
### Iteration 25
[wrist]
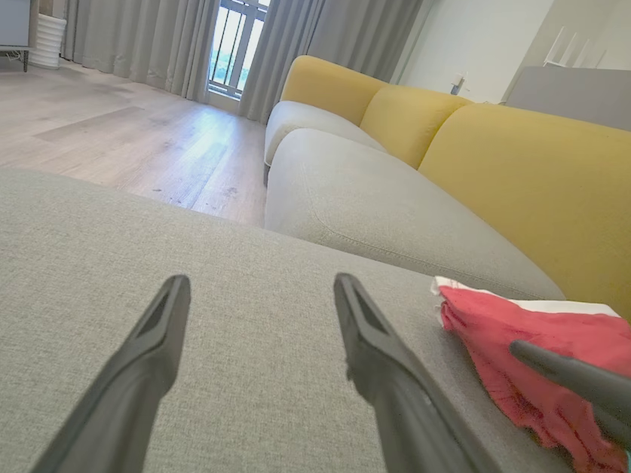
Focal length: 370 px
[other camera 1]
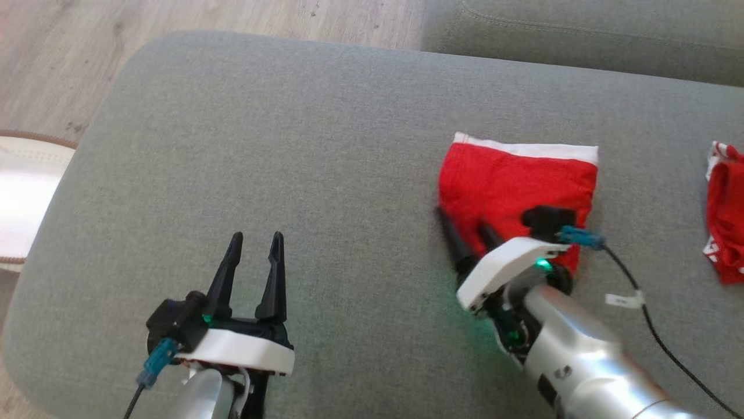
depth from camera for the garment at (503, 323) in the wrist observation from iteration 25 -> 28.9 centimetres

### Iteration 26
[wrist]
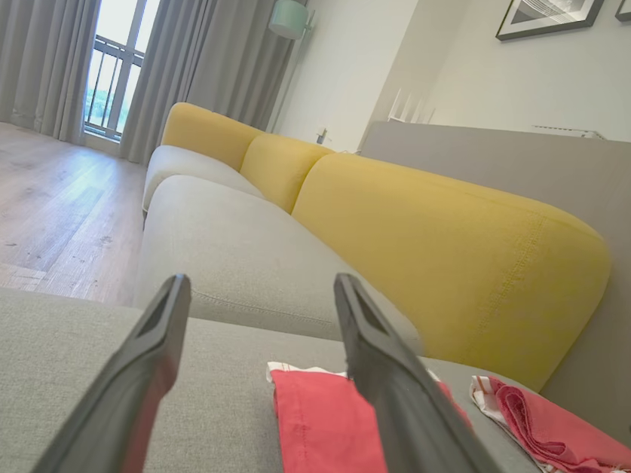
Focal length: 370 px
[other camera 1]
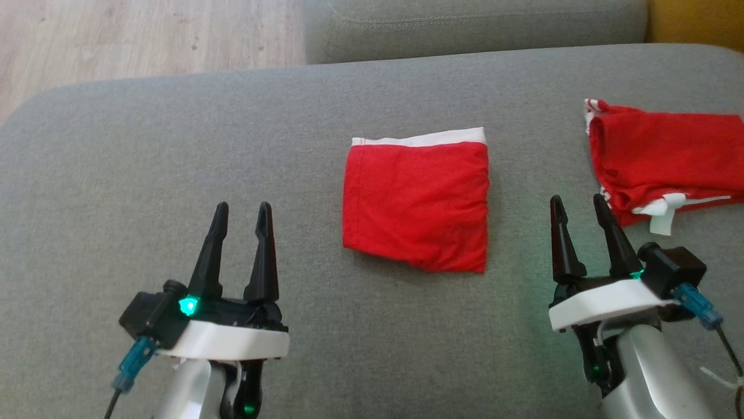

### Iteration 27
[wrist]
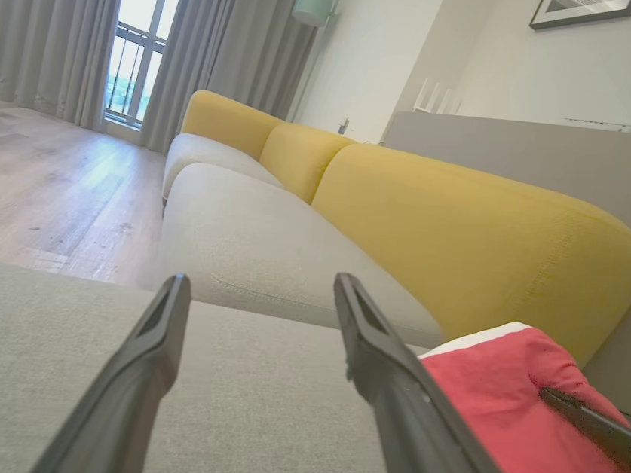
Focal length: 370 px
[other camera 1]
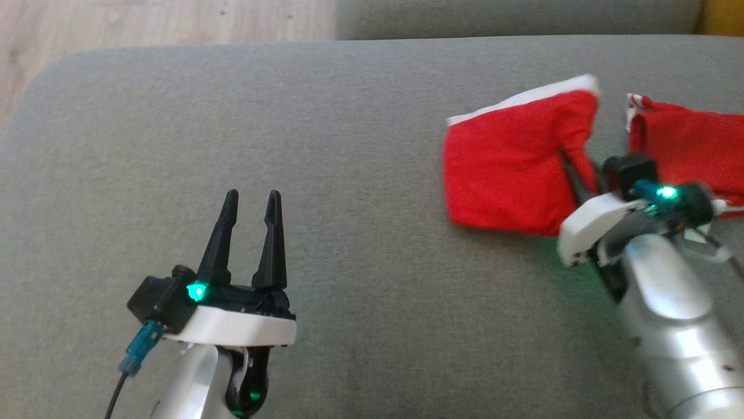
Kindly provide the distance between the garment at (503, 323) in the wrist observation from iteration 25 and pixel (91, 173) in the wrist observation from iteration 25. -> 138.4 centimetres
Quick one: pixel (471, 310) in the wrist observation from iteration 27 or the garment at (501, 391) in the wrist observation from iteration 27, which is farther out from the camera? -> pixel (471, 310) in the wrist observation from iteration 27
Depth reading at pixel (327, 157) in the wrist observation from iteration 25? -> 110.1 centimetres
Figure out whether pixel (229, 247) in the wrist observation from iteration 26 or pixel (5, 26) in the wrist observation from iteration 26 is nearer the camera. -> pixel (229, 247) in the wrist observation from iteration 26
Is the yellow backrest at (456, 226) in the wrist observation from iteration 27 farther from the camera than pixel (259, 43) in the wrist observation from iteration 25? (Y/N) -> N
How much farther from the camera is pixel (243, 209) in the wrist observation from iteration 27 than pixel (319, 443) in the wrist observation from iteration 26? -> 71.0 centimetres
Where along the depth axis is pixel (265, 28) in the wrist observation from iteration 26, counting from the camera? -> 345.4 centimetres
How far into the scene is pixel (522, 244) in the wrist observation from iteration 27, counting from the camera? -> 78.7 centimetres
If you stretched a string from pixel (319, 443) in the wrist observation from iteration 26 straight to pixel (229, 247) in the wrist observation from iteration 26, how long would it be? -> 56.4 centimetres
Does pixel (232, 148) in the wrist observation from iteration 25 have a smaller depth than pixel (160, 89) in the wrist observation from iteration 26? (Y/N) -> Y
